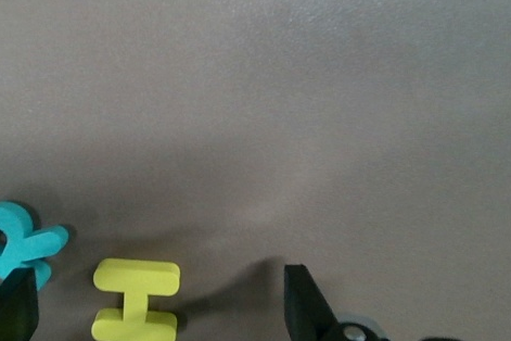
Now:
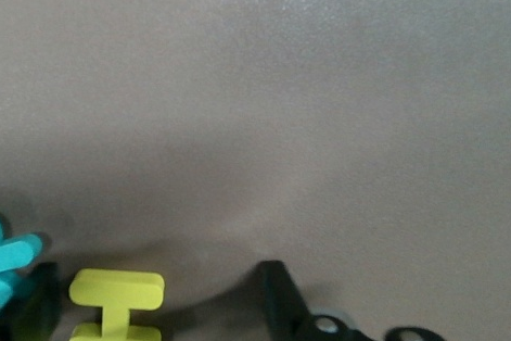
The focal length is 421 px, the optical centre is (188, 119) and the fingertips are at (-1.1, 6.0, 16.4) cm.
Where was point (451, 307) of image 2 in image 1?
[447, 297]
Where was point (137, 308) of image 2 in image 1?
[155, 294]
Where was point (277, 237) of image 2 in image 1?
[284, 230]
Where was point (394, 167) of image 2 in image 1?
[392, 166]
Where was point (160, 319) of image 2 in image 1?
[176, 304]
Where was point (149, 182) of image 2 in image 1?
[166, 179]
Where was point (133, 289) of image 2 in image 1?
[151, 276]
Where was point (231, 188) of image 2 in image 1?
[241, 184]
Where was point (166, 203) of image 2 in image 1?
[182, 198]
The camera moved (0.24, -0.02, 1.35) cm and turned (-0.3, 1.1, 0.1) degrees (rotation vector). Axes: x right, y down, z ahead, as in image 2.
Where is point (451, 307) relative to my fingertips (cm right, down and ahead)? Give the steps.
Same point in image 1: (447, 297)
Lens distortion: small
Without the rotation = (447, 297) rotated by (0.3, -1.1, -0.1) degrees = (436, 292)
Parallax in x = 436 - 451 = -15 px
Pixels from centre = 436 - 188 = 248 px
Depth = (focal length · move right - pixels from centre · move ahead) / parallax = (421 · 0.24 - 248 · 1.35) / (-15) = (101.04 - 334.8) / (-15) = -233.76 / (-15) = 15.6 cm
Right of the camera ≈ 9.9 cm
Down from the camera ≈ 7.1 cm
Offset = (right, down, depth) - fingertips = (9.9, 7.1, 15.6) - (-1.1, 6.0, 16.4) = (11.0, 1.1, -0.8) cm
Between the fingers? no
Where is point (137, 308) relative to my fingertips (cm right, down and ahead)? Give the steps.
Same point in image 1: (155, 294)
Lens distortion: small, but the shift is too small to rely on once the turn is undone
Depth ≈ 14.9 cm
Right of the camera = (x - centre x) · depth / focal length = (137 - 188) · 14.9 / 421 = -1.8 cm
Down from the camera = (y - centre y) · depth / focal length = (308 - 119) · 14.9 / 421 = 6.7 cm
Offset = (right, down, depth) - fingertips = (-1.8, 6.7, 14.9) - (-1.1, 6.0, 16.4) = (-0.7, 0.7, -1.5) cm
Between the fingers? yes
